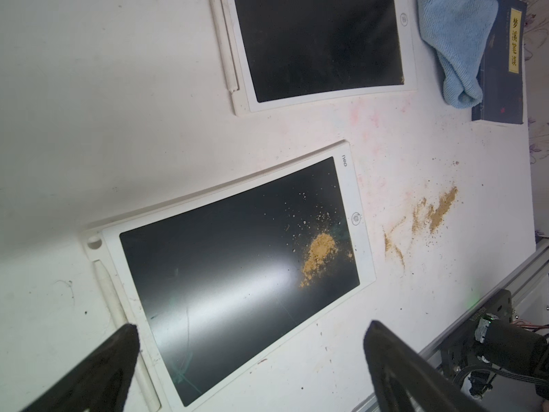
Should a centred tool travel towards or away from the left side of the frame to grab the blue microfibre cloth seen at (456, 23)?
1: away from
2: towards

1

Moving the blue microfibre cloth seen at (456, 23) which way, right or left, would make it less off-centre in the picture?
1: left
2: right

1

